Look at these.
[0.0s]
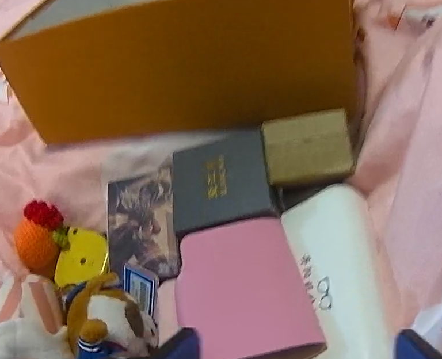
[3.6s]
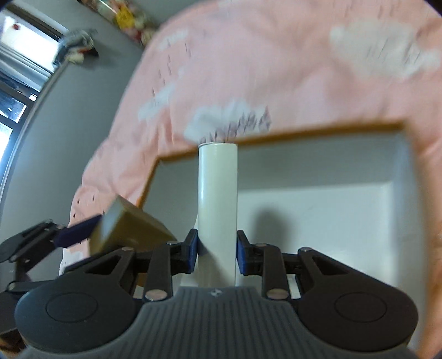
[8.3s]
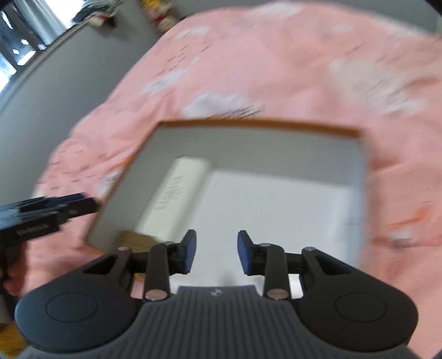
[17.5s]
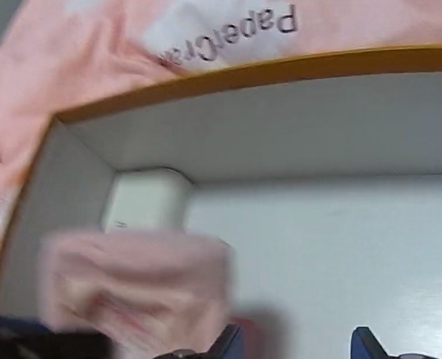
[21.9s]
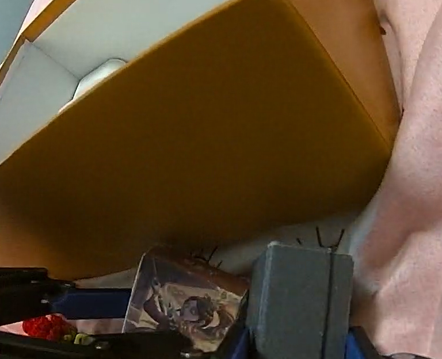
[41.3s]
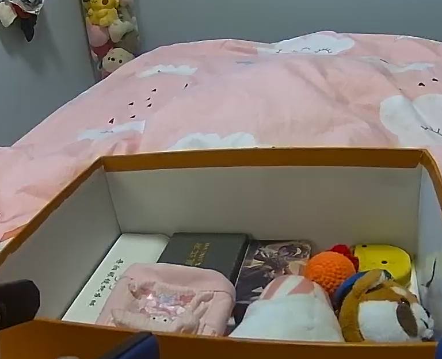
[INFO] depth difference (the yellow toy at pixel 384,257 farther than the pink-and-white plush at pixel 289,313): 95 mm
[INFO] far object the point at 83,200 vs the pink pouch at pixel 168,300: the point at 83,200
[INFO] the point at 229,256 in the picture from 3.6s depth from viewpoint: 116 mm
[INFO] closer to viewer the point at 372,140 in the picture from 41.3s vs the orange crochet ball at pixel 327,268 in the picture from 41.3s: the orange crochet ball at pixel 327,268 in the picture from 41.3s
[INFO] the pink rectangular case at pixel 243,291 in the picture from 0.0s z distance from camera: 242 mm
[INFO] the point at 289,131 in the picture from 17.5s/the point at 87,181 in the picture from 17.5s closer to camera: the point at 289,131 in the picture from 17.5s
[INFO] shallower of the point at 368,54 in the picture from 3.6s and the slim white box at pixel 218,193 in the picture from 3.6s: the slim white box at pixel 218,193 in the picture from 3.6s
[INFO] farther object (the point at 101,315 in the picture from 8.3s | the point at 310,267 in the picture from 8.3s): the point at 310,267 in the picture from 8.3s
